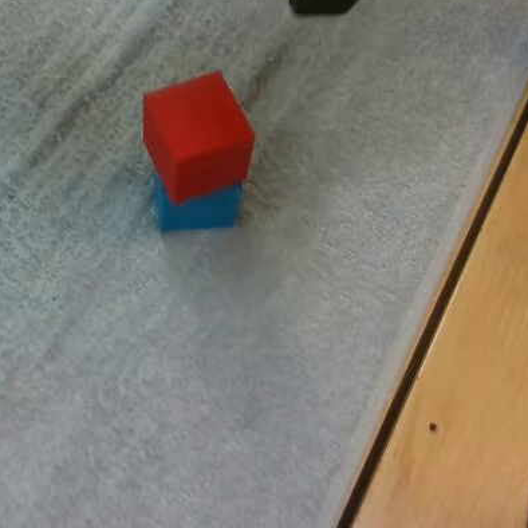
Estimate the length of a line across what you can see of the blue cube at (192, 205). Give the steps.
Actual size: about 4.6 cm
Edges: (155, 201), (238, 212)
Apparent size = sqrt((238 - 155)^2 + (212 - 201)^2) = 84 px
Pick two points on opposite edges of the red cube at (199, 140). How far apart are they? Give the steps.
Actual size: about 5.6 cm
Edges: (181, 83), (216, 190)
Apparent size = sqrt((216 - 181)^2 + (190 - 83)^2) = 113 px
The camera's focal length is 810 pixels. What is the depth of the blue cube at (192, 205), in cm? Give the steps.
Distance = focal length * actual size / apparent size = 810 * 4.6 / 84 = 44.4 cm
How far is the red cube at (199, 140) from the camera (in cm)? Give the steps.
Distance = focal length * actual size / apparent size = 810 * 5.6 / 113 = 40.1 cm
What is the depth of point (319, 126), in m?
0.508
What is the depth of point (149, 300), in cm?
43.9
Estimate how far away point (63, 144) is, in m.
0.502
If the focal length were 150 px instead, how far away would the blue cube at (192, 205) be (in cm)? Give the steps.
Distance = focal length * actual size / apparent size = 150 * 4.6 / 84 = 8.2 cm
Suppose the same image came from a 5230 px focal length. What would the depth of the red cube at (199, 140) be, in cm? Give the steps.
Distance = focal length * actual size / apparent size = 5230 * 5.6 / 113 = 259.2 cm
